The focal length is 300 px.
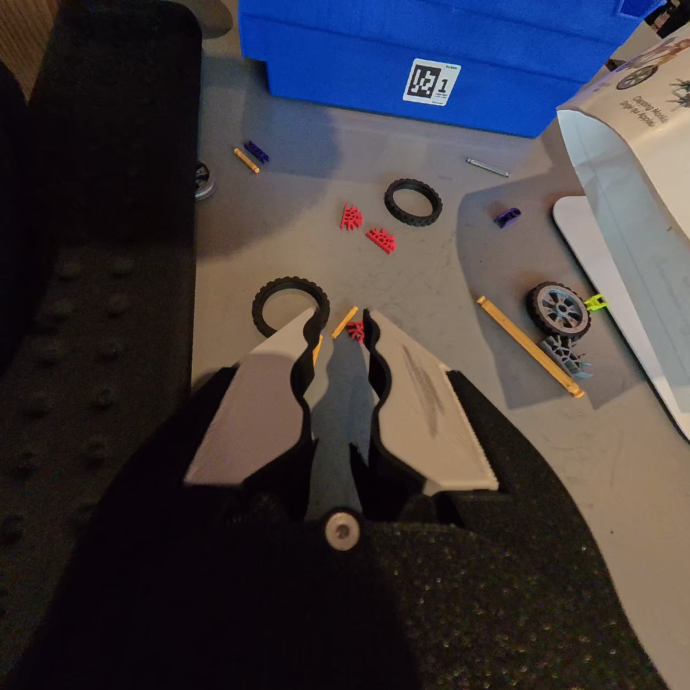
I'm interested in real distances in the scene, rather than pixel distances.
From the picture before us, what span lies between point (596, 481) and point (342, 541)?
19.2cm

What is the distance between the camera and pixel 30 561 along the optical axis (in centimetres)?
10.3

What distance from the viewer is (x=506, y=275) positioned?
0.222 m

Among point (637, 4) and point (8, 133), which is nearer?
point (8, 133)

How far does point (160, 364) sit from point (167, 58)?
237mm

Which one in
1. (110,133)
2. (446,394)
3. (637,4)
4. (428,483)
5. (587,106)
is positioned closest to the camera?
(428,483)

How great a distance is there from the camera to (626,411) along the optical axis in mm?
192

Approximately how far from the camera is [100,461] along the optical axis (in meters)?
0.118

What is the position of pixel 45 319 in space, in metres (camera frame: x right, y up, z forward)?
(-0.136, 0.012, 0.135)

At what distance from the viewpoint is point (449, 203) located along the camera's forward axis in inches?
9.53

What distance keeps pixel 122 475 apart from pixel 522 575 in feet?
0.446

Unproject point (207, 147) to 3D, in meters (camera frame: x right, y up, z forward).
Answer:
(-0.104, 0.149, 0.223)

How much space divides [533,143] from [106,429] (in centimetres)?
41.2

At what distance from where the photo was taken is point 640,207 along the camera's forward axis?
0.518 feet

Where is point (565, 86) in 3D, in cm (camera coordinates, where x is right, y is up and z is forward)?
(19.0, 22.3, 25.3)

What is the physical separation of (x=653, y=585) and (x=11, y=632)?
0.899 feet

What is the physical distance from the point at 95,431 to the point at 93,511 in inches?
1.18

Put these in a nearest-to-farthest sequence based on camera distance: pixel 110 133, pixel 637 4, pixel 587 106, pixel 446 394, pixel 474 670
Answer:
pixel 474 670 < pixel 446 394 < pixel 587 106 < pixel 110 133 < pixel 637 4

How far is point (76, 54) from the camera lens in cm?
20.1

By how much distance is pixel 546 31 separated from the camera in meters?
0.216

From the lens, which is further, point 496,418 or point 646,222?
point 646,222

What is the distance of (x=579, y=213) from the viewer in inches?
10.14

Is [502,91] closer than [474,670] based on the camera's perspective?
No
